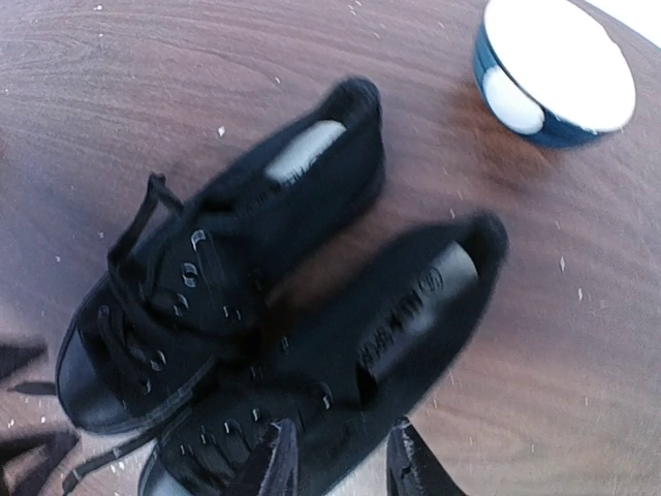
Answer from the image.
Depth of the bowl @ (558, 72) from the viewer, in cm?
15.5 centimetres.
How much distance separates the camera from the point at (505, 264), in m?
0.200 metres.
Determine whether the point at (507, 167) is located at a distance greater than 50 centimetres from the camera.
No.
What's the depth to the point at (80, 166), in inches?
8.7 inches.
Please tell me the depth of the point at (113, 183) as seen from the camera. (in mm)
217 millimetres.
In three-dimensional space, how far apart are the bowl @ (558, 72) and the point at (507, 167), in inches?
2.9 inches.
